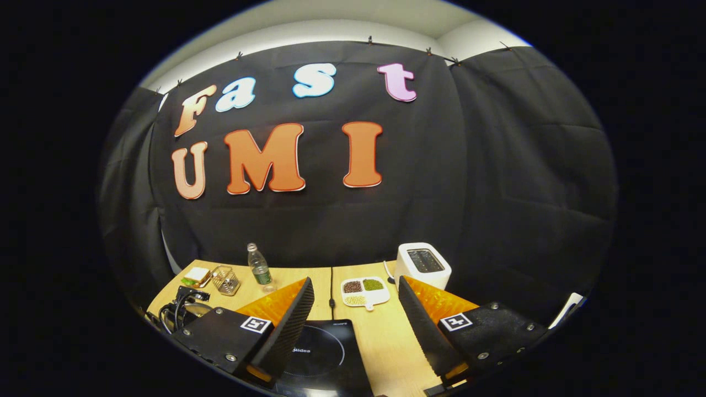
The distance from the camera to the spot at pixel (373, 261) comes out to 77.1 centimetres.
The depth of the spot at pixel (420, 314) is 8.1 centimetres.
The estimated distance from the spot at pixel (373, 261) to the spot at pixel (368, 234) is 17.0 centimetres.
The distance separating the spot at pixel (247, 260) and the spot at pixel (420, 314) is roughly 84.8 centimetres.
For the spot at pixel (338, 243) versus the spot at pixel (438, 305), the deeper object is the spot at pixel (338, 243).
